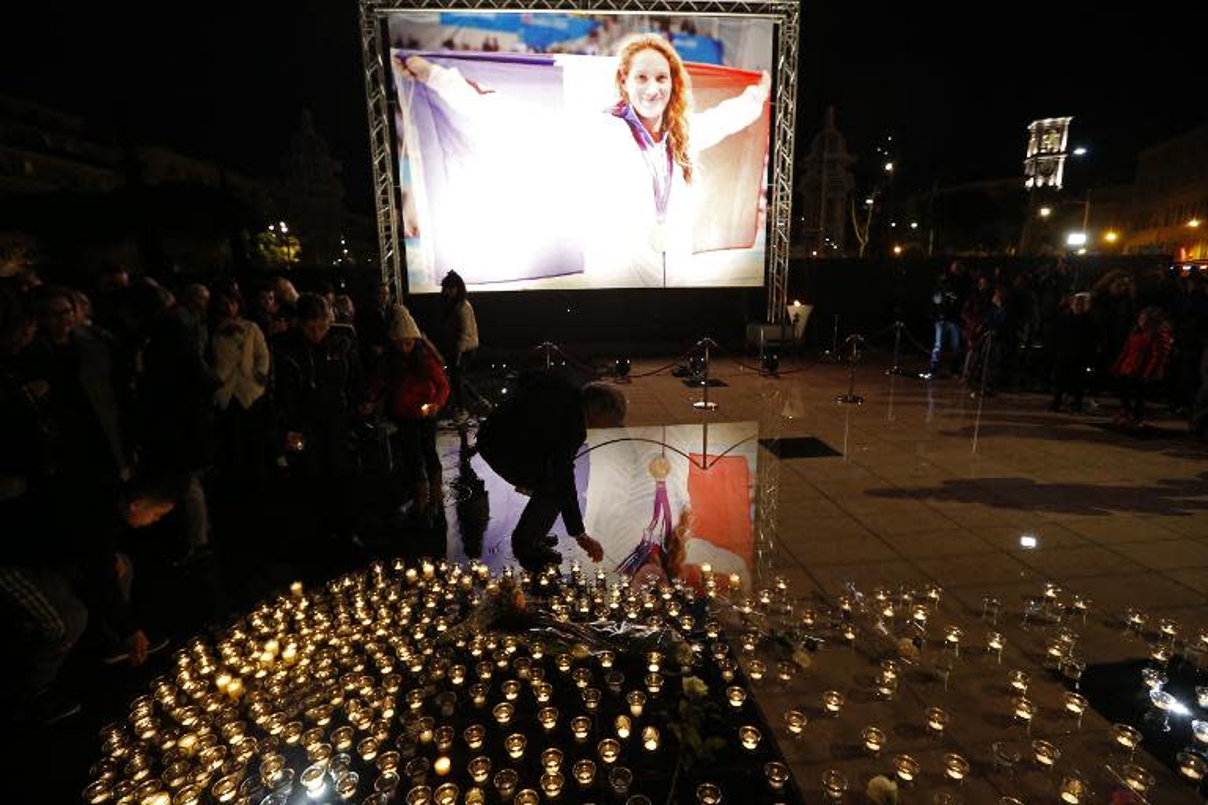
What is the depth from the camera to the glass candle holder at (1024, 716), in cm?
285.4
